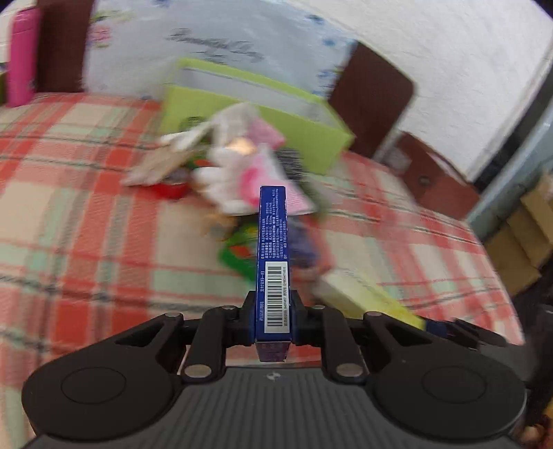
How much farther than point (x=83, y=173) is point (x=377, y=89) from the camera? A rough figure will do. 0.24 meters
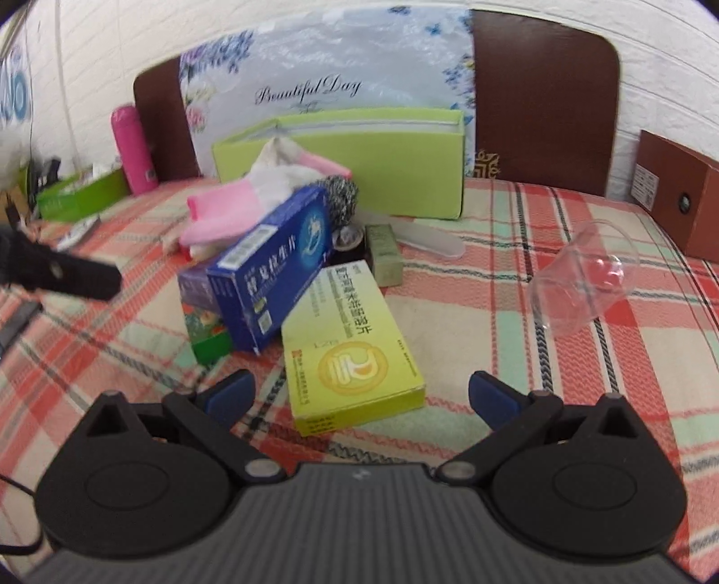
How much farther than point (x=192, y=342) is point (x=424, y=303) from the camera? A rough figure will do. 0.04 meters
